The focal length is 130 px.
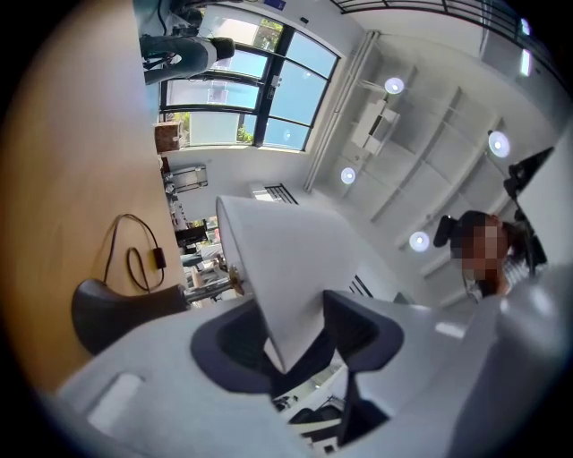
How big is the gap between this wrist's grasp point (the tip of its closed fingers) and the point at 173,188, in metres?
3.767

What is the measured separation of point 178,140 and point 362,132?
4.684 m

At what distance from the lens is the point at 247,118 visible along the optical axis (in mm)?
2716

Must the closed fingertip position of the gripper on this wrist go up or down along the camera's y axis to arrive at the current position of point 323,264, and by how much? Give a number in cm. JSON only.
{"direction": "up", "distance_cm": 2.4}

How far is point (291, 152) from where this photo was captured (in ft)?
12.571

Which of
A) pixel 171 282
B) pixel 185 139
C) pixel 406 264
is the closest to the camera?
pixel 171 282

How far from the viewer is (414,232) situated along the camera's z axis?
2985mm

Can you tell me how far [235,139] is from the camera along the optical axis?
2.954 metres

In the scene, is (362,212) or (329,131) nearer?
(329,131)

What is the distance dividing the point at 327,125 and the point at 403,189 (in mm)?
2925

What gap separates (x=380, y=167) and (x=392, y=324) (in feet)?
15.138

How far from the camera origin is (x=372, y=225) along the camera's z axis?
414.9 centimetres

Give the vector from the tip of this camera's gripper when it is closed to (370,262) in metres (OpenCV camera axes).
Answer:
(2.083, 0.875, 3.104)

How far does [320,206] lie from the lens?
4.359 meters

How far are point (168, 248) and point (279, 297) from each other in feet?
1.853

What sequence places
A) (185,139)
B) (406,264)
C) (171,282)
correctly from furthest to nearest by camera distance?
(406,264) > (185,139) > (171,282)

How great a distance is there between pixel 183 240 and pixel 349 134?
6.201 m

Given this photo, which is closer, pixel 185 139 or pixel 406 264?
pixel 185 139

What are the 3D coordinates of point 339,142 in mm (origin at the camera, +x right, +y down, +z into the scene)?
(1644, -2894, 3980)

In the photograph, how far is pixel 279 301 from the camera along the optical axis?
0.078 metres

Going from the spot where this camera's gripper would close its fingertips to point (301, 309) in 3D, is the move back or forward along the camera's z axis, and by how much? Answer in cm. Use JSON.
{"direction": "back", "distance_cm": 2.3}

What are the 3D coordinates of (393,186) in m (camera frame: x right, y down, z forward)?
(2.924, -1.182, 3.223)

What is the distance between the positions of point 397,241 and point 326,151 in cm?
362.5

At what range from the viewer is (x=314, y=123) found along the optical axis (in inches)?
139.61

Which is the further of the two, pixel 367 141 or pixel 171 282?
pixel 367 141

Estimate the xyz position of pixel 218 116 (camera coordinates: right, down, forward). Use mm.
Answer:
(-1680, -2553, 2336)

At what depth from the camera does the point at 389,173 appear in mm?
3229
